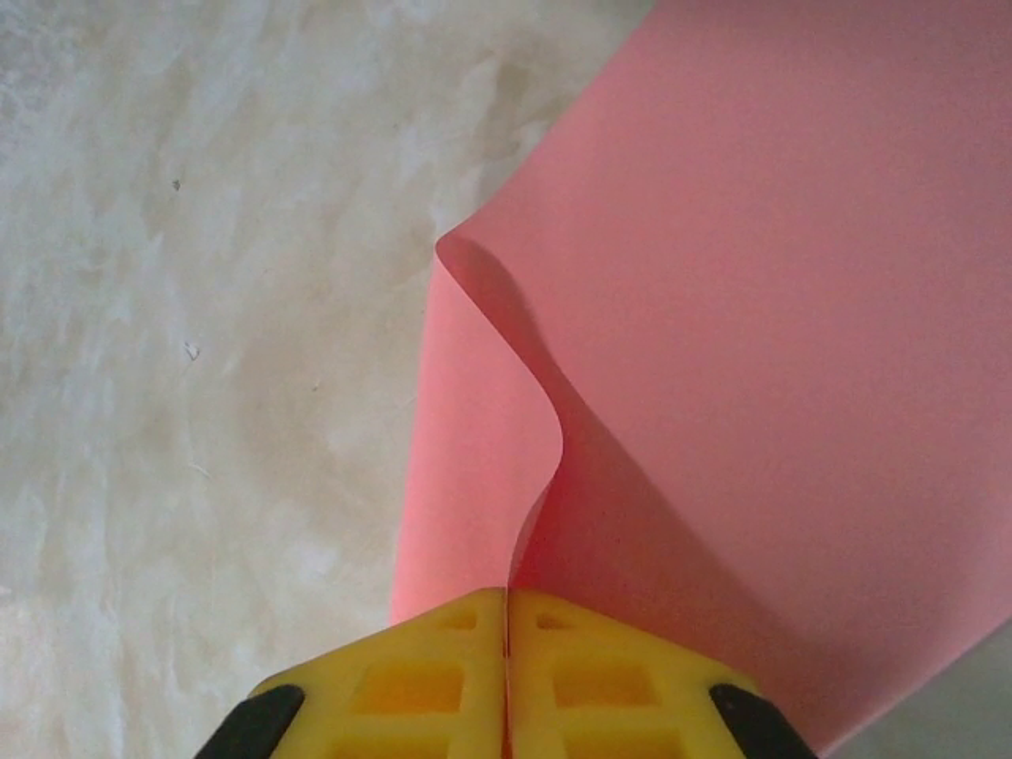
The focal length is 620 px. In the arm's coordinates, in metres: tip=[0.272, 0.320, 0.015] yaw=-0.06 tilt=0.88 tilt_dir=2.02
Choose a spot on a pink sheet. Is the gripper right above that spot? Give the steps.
Pink sheet: pixel (715, 399)
Going straight down, the gripper lands at: (526, 619)
Error right in the picture ≈ 0.032 m
Error up in the picture ≈ 0.031 m
Picture right, in the arm's axes = (cos(yaw), sin(yaw)) = (cos(-0.06), sin(-0.06)) = (0.998, -0.060)
Picture up, in the arm's axes = (-sin(yaw), cos(yaw)) = (0.060, 0.998)
Move = error right · picture right + error up · picture up = 0.032 · (0.998, -0.060) + 0.031 · (0.060, 0.998) = (0.034, 0.029) m
Target = tip + move = (0.272, 0.320) + (0.034, 0.029) = (0.306, 0.349) m
Length of the move = √(0.034² + 0.029²) = 0.045 m
Lined up (within 0.02 m)? 0.045 ≥ 0.02, so no
